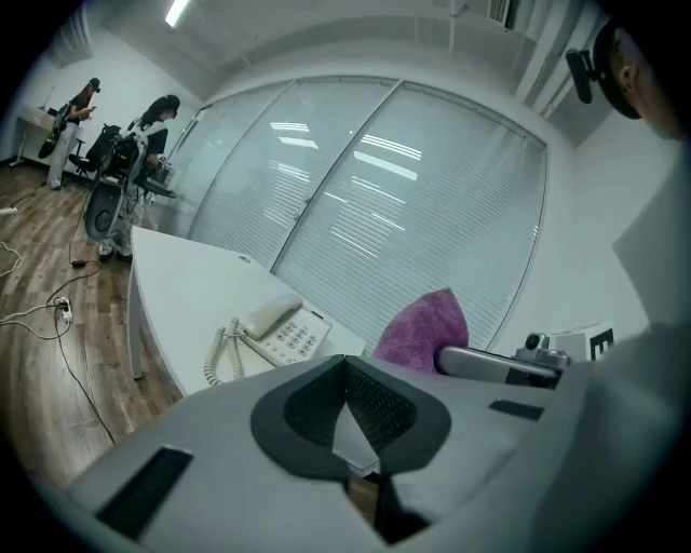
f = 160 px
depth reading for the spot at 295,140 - 35.0 inches
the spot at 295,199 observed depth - 32.8 inches
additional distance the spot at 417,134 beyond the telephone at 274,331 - 14.0 inches
